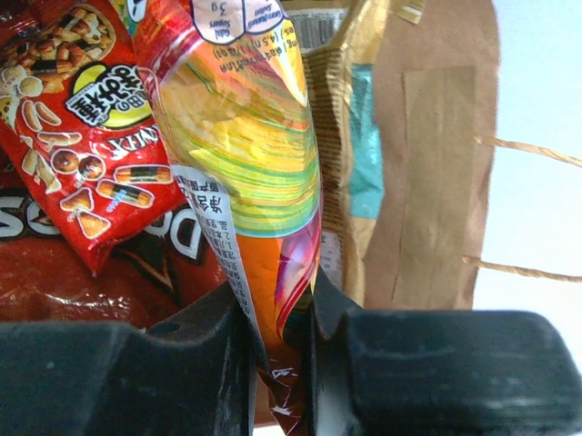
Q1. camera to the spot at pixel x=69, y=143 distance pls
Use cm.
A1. 16.7 centimetres

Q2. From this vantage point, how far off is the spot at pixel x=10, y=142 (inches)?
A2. 6.7 inches

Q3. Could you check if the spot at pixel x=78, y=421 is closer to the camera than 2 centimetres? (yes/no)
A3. no

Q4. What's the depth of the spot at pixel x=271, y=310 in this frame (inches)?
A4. 3.5 inches

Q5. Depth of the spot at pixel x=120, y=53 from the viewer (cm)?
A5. 18.3 centimetres

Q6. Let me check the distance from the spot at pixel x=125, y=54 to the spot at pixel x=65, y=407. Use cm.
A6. 19.6 centimetres

